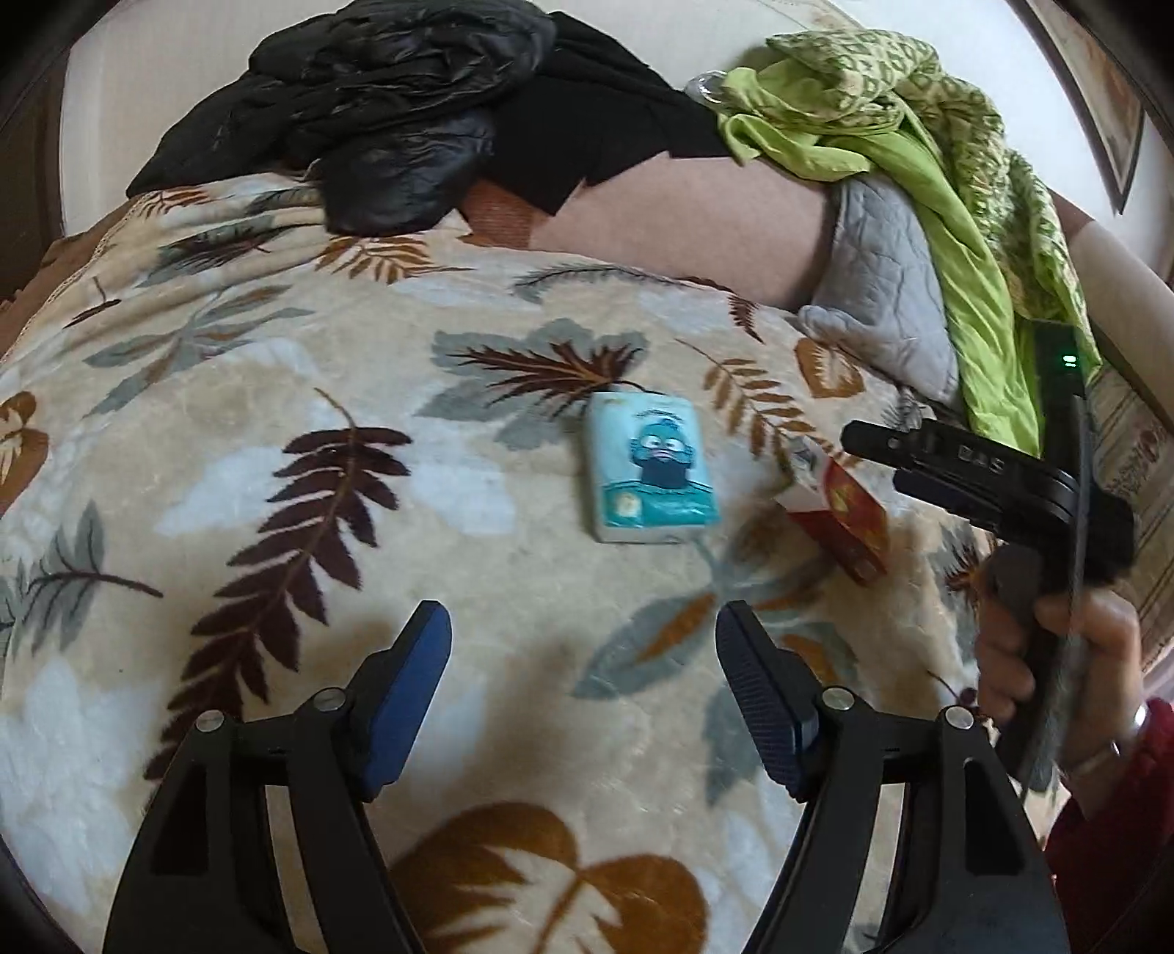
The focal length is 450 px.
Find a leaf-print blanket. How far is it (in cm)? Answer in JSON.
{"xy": [271, 435], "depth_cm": 17.5}
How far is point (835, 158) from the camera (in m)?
0.427
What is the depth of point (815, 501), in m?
0.227
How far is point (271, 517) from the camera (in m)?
0.154
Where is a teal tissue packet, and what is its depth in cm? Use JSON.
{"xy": [650, 475], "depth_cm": 20.0}
